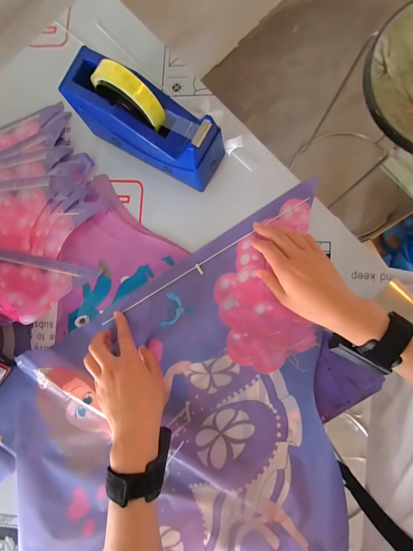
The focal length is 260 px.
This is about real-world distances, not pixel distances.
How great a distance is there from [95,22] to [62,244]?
1.243 feet

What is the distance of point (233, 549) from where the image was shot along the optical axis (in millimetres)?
344

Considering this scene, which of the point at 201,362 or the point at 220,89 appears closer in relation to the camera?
the point at 201,362

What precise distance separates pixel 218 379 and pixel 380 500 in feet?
0.945

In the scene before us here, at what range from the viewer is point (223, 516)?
1.179ft

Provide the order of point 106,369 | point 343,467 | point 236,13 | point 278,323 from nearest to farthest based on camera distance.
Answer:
point 106,369, point 278,323, point 343,467, point 236,13

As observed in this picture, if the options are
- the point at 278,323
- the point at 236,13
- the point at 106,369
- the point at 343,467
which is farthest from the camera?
the point at 236,13

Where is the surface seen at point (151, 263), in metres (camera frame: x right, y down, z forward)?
(-0.084, -0.018, 0.391)

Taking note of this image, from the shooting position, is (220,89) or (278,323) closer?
(278,323)

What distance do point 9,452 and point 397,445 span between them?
1.846ft

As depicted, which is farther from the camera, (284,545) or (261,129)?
(261,129)

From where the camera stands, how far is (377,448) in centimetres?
39.3

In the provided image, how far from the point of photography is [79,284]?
15.60 inches

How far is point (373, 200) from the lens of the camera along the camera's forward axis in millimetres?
820

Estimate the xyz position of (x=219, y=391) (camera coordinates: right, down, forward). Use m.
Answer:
(0.019, 0.168, 0.369)

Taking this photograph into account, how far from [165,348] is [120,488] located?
16.5 cm

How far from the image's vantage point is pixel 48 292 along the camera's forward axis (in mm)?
398

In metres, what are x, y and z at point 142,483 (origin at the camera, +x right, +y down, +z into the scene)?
(-0.065, 0.212, 0.261)

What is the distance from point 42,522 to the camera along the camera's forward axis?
37.2cm

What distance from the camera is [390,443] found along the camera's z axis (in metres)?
0.370

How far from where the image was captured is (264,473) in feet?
1.153

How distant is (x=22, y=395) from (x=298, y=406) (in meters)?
0.412

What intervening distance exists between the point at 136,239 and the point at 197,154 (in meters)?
0.160
